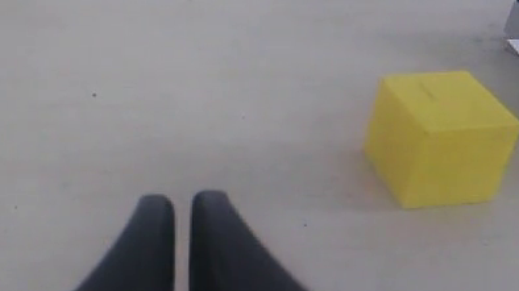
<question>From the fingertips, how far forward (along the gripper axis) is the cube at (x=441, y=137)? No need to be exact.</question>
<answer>23 cm</answer>
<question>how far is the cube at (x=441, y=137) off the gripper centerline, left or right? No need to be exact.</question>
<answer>Right by 14 cm</answer>
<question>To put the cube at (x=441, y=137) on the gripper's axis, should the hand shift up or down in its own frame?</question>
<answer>Down</answer>
